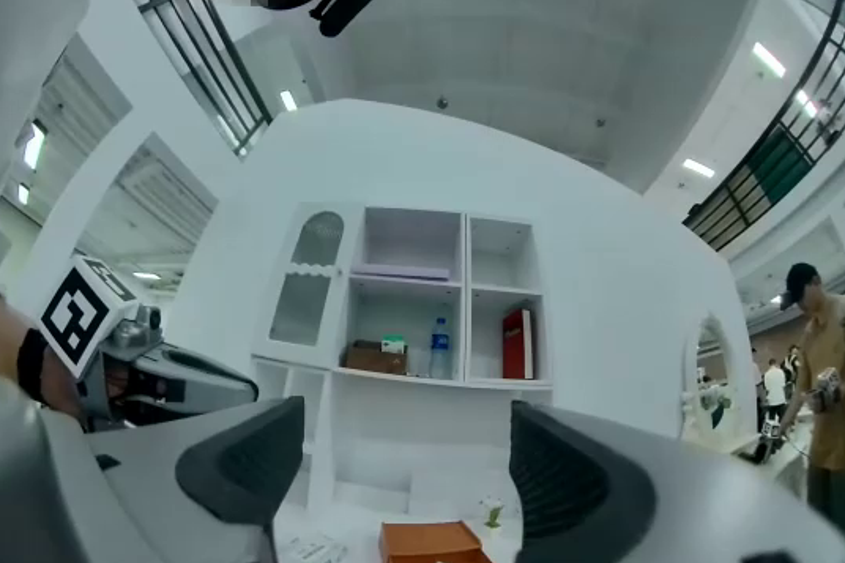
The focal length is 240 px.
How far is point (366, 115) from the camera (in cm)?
189.8
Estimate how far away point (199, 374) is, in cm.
15.0
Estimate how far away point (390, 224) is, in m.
1.021
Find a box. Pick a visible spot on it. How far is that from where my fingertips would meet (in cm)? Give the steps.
Where the fingertips would meet: pixel (388, 390), depth ≈ 10.7 cm
Box: pixel (364, 354), depth ≈ 75.8 cm
Ahead = object depth - fingertip depth = 75.8 - 10.7 = 65.1 cm
Right of the fingertips ≈ -12.0 cm
Down from the fingertips ≈ 19.4 cm
Total distance = sqrt(ahead^2 + right^2 + down^2) = sqrt(65.1^2 + (-12.0)^2 + 19.4^2) = 69.0 cm
